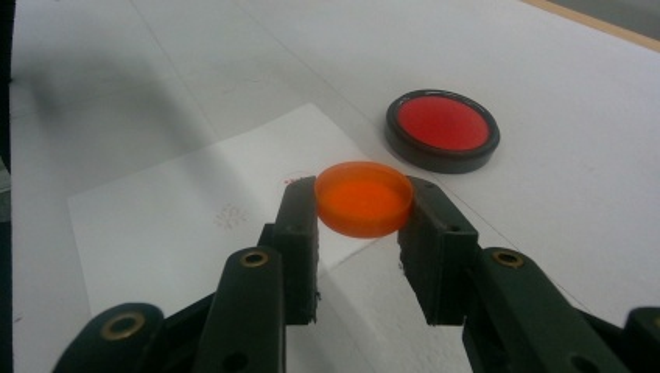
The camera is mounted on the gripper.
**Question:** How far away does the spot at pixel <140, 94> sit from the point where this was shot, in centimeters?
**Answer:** 23.8 cm

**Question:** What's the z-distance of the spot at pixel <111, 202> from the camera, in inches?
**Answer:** 6.8 in

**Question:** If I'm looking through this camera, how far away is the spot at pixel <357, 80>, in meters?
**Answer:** 0.259 m

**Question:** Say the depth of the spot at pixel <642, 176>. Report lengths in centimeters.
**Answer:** 19.9 cm

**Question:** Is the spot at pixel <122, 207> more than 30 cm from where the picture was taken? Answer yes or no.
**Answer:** no

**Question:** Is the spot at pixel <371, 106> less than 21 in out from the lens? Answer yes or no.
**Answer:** yes

